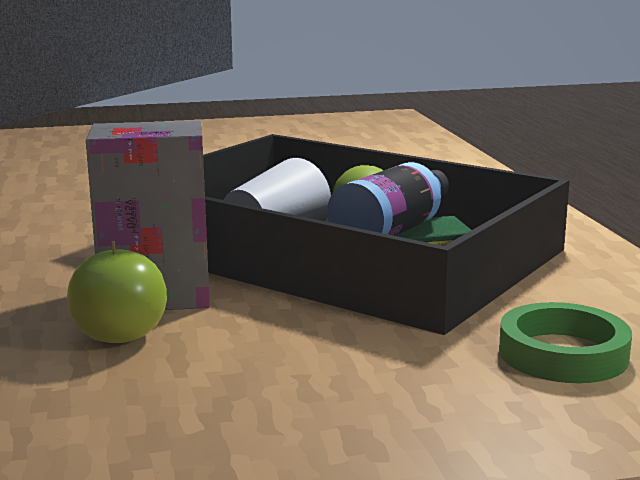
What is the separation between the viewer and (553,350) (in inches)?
29.00

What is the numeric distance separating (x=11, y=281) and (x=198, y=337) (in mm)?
234

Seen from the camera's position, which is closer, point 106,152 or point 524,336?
point 524,336

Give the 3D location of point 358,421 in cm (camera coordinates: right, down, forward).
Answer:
(2.7, 12.6, 68.5)

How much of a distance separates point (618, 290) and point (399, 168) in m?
0.23

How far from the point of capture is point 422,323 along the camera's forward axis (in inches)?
32.72

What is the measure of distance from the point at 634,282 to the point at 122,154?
489mm

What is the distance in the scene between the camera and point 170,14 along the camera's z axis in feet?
19.03

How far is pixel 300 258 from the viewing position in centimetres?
89.0

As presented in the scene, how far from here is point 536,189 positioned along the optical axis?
101.4 centimetres

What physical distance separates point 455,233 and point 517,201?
0.350 ft

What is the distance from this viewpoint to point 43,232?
1.08 meters

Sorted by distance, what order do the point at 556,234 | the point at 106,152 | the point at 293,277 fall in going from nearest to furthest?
the point at 106,152 → the point at 293,277 → the point at 556,234

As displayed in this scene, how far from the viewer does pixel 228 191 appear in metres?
1.14

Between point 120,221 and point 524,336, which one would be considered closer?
point 524,336

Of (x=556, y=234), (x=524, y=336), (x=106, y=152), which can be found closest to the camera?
(x=524, y=336)

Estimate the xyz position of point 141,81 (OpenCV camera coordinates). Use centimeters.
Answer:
(-102.6, -91.1, 566.9)

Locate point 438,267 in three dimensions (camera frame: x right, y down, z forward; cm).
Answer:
(9.7, 2.2, 80.7)

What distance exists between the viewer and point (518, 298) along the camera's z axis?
0.90m

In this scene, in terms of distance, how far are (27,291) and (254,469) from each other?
38.5 centimetres

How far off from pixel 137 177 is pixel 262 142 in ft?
1.19

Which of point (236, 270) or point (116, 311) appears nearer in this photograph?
point (116, 311)

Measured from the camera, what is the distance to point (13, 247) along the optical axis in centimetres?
103.8
